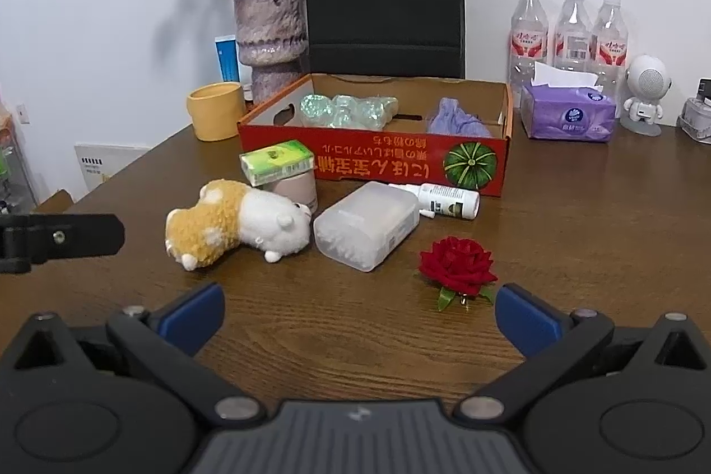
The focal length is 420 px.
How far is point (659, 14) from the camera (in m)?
0.555
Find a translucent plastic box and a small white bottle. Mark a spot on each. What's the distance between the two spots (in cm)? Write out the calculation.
Translucent plastic box: pixel (370, 226), depth ≈ 35.0 cm
Small white bottle: pixel (445, 201), depth ≈ 41.3 cm
Difference across the image ≈ 8.0 cm
Depth difference = 41.3 − 35.0 = 6.3 cm
Total distance = √(difference across the image² + depth difference²) = √(8.0² + 6.3²) = 10.2 cm
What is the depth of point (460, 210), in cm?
40.9
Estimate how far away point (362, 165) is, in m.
0.485
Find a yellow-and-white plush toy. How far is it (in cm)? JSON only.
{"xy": [235, 226], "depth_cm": 37.5}
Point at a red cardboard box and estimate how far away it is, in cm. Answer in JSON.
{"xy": [378, 165], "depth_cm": 47.8}
